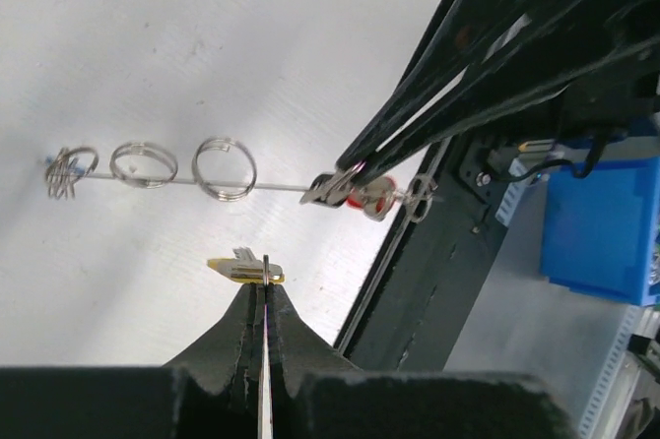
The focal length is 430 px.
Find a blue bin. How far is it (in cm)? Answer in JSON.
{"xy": [605, 207], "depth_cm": 45.8}
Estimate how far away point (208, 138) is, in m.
0.327
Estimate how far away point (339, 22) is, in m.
0.365
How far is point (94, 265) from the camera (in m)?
0.301
